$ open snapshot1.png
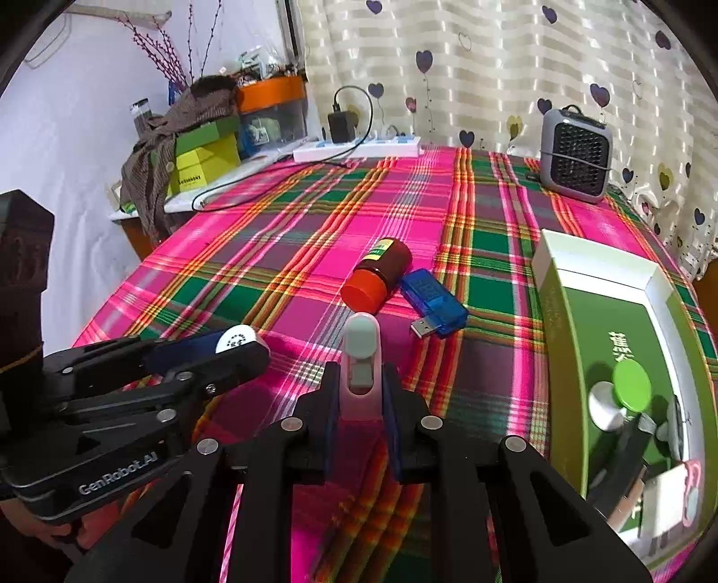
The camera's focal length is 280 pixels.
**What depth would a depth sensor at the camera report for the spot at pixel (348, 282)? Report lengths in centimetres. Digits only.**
17.9

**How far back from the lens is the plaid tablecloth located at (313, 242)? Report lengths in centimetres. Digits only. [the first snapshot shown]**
26.9

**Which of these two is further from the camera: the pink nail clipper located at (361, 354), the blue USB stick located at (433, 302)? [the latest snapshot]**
blue USB stick

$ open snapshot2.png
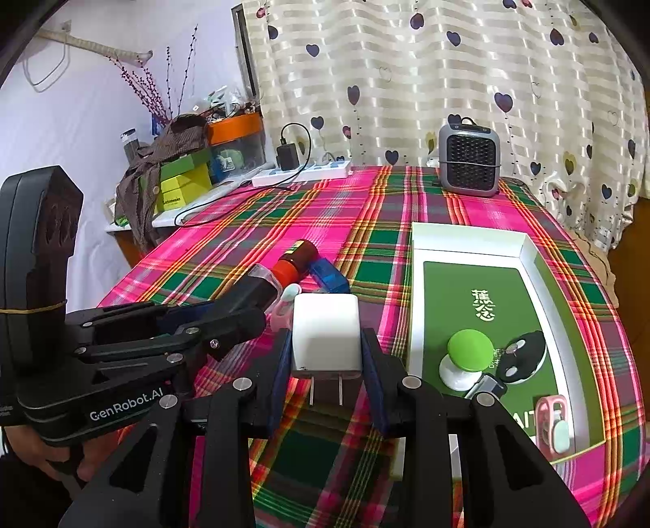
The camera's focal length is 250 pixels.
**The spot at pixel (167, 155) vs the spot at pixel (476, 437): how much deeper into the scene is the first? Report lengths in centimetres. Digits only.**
53.5

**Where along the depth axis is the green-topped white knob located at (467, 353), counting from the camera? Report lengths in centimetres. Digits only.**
13.4

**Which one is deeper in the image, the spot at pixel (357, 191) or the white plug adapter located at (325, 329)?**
spot at pixel (357, 191)

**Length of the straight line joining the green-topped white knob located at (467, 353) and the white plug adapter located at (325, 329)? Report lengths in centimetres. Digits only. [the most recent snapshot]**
9.6

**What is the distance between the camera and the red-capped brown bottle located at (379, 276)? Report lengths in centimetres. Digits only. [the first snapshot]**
18.1

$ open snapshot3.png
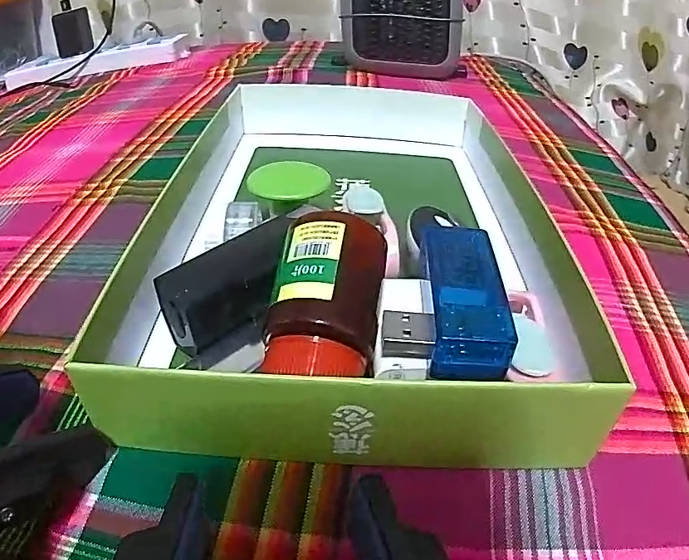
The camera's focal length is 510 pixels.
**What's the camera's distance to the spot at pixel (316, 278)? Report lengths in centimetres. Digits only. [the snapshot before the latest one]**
25.8

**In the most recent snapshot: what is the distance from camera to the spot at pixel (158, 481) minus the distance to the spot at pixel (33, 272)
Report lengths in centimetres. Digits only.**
-8.1

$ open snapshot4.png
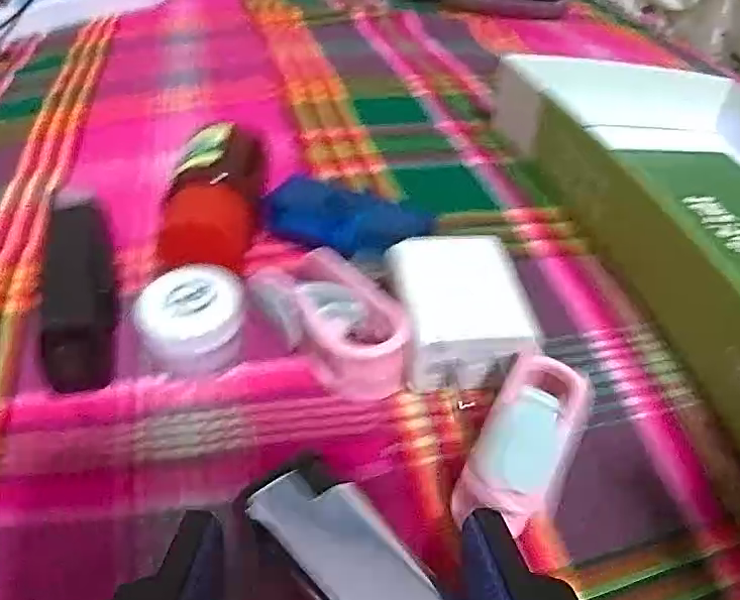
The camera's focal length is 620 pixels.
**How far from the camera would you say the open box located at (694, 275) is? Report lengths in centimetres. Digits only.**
16.0

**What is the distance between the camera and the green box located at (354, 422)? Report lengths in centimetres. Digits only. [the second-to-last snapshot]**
12.0

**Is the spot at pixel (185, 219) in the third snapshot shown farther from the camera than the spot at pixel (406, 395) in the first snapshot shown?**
Yes

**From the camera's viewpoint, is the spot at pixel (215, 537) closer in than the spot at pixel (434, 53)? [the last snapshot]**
Yes

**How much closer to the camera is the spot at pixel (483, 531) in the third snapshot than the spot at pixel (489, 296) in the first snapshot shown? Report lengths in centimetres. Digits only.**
7.2

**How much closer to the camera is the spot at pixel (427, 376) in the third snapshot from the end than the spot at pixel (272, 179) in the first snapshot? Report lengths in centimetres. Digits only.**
29.2

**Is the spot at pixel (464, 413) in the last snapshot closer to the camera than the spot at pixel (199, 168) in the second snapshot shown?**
Yes

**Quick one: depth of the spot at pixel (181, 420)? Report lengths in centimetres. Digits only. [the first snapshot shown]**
7.1

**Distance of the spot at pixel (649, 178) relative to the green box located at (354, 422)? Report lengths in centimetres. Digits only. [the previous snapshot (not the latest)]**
80.9

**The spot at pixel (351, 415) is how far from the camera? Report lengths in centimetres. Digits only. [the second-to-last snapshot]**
11.9

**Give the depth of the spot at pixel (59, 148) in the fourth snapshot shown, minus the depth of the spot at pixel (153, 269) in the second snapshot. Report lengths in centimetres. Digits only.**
-10.1

